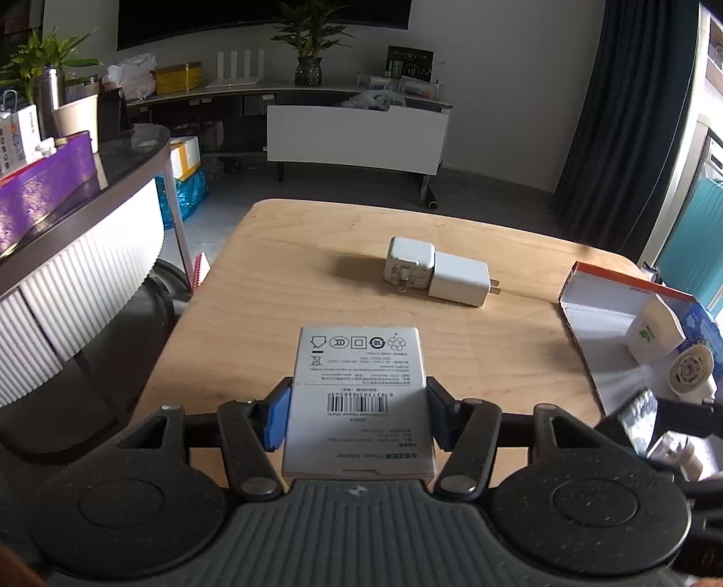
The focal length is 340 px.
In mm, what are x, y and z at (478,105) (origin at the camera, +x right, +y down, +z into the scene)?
(447, -826, 1086)

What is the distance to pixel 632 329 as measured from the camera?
0.22 meters

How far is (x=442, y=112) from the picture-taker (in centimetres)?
89.1

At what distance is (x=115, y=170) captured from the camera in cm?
28.1

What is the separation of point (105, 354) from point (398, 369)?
0.67m

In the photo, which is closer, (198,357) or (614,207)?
(198,357)

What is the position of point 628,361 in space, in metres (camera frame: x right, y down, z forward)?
(0.223, 0.037, 0.222)

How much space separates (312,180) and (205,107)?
1.642 ft

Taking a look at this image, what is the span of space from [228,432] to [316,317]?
150mm

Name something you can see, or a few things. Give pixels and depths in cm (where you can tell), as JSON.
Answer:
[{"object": "barcode label", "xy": [359, 393], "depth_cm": 13.2}, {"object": "purple box", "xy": [40, 193]}, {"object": "wooden table", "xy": [270, 316], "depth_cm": 22.3}]

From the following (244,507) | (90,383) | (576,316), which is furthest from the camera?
(90,383)

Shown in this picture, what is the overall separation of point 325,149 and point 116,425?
2.905ft

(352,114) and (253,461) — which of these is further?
(352,114)

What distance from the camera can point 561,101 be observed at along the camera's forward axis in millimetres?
1005

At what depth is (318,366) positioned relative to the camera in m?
0.14

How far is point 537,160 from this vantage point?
122.2 cm

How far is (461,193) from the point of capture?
128.0 centimetres

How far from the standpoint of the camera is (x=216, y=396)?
6.75 inches
